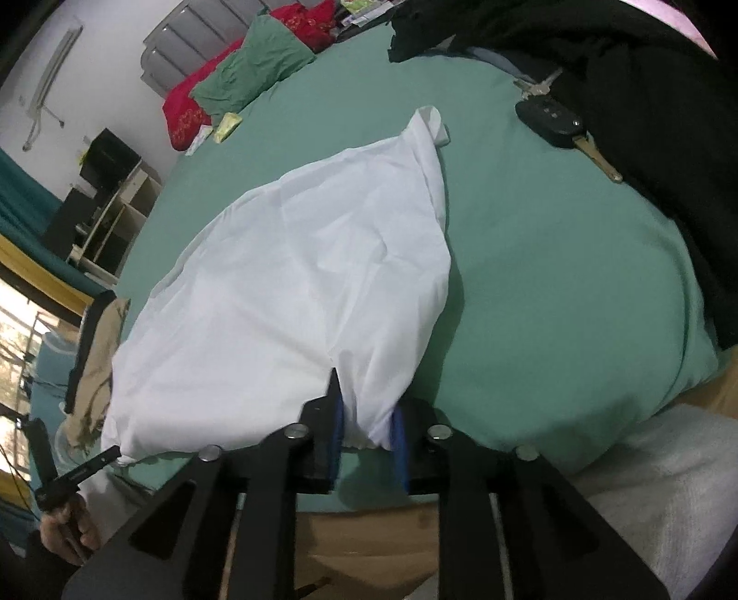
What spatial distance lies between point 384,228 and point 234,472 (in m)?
0.14

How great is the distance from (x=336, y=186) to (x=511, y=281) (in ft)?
0.48

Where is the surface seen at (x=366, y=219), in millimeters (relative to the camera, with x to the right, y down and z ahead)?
(0, -51, 168)

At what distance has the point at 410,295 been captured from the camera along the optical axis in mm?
118

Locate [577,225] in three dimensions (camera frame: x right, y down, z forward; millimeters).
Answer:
(111, -41, 115)

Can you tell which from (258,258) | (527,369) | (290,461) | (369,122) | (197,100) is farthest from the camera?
(197,100)

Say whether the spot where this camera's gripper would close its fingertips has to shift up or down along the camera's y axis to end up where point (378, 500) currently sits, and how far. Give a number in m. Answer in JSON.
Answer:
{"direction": "down", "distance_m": 0.055}

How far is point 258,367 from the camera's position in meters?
0.16

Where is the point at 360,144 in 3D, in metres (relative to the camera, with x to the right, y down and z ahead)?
(-0.005, -0.157, 0.249)

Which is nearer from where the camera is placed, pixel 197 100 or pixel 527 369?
pixel 527 369

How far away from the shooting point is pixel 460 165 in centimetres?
17.2

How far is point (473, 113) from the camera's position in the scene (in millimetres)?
189

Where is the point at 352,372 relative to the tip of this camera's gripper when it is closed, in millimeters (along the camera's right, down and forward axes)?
(-6, -10, -21)

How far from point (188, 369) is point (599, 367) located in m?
0.27

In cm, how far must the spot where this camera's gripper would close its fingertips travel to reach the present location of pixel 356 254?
7.1

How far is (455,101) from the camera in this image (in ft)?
0.69

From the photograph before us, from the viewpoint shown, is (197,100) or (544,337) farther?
(197,100)

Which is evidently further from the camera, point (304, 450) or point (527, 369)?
point (527, 369)

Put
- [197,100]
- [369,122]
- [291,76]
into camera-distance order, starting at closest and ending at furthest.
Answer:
[369,122], [291,76], [197,100]

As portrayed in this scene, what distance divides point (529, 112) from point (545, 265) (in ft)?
0.41

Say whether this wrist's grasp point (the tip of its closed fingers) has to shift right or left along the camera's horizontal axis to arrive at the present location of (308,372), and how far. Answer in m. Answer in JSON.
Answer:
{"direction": "left", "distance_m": 0.030}

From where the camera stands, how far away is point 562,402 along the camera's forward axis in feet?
0.30

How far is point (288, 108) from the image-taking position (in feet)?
1.54

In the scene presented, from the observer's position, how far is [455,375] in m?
0.12

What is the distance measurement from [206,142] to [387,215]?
118.3 centimetres

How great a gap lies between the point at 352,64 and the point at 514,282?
0.60 meters

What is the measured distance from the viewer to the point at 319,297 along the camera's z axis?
0.15 meters
